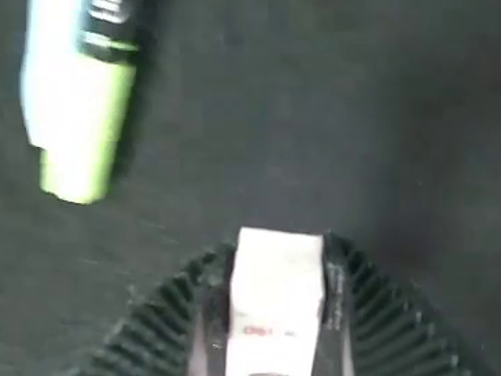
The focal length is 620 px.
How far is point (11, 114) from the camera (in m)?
0.17
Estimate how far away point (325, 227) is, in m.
0.18
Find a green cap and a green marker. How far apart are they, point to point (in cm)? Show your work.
Green cap: pixel (78, 157), depth ≈ 16.0 cm
Green marker: pixel (94, 92), depth ≈ 15.2 cm
Difference across the image ≈ 1.7 cm
Depth difference = 16.0 − 15.2 = 0.8 cm
Distance = √(difference across the image² + depth difference²) = √(1.7² + 0.8²) = 1.9 cm
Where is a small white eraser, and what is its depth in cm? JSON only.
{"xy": [276, 287], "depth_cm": 12.2}
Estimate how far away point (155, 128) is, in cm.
16.6
